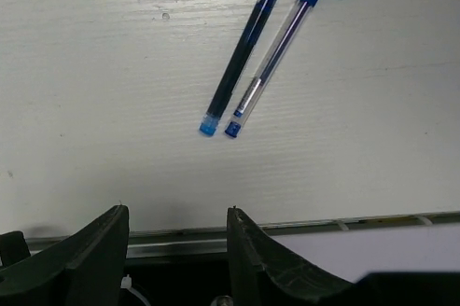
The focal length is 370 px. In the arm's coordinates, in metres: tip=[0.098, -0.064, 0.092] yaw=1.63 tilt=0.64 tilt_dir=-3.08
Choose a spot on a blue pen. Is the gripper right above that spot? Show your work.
Blue pen: at (248, 39)
Going straight down, the gripper lands at: (181, 168)
Offset right in the picture ≈ 0.038 m
Offset up in the picture ≈ 0.076 m
Picture right, in the arm's axes = (cos(yaw), sin(yaw)) = (cos(1.63), sin(1.63)) = (-0.059, 0.998)
Picture up, in the arm's axes = (-sin(yaw), cos(yaw)) = (-0.998, -0.059)
Move = offset right × picture right + offset up × picture up = 0.038 × (-0.059, 0.998) + 0.076 × (-0.998, -0.059) = (-0.078, 0.033) m
Target = tip + move = (0.098, -0.064) + (-0.078, 0.033) = (0.020, -0.031) m
Length of the move = √((-0.078)² + 0.033²) = 0.085 m
Lined up (within 0.02 m)? 0.085 ≥ 0.02, so no
